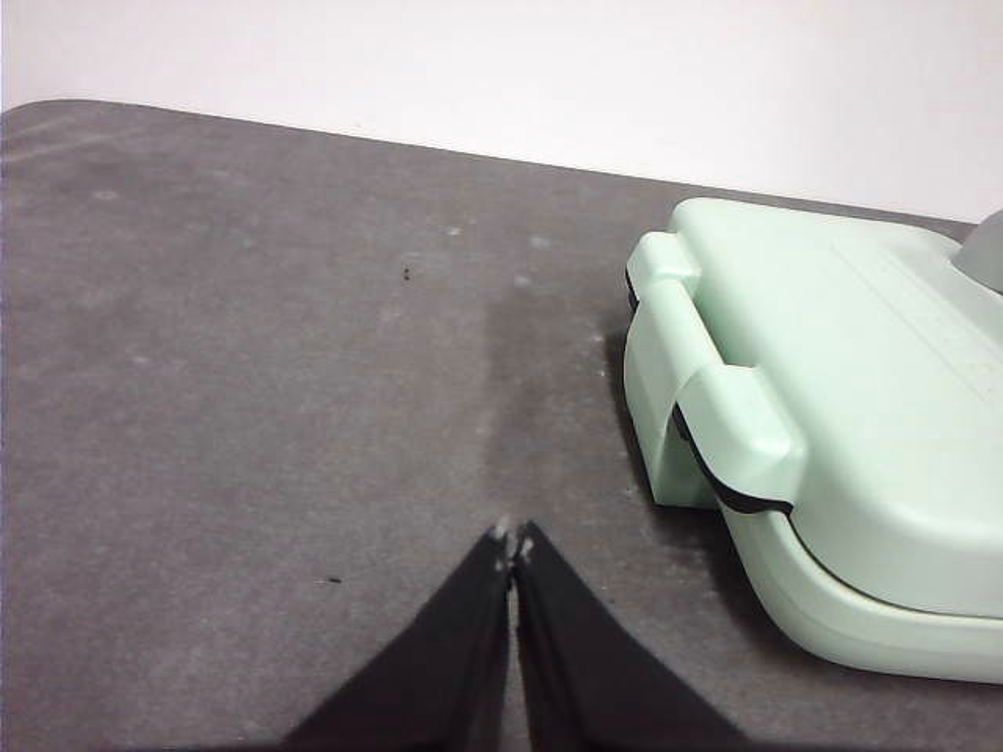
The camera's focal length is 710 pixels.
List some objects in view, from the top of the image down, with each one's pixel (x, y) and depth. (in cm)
- light green plastic case: [832, 386], 24.0 cm
- gray object: [267, 387], 33.5 cm

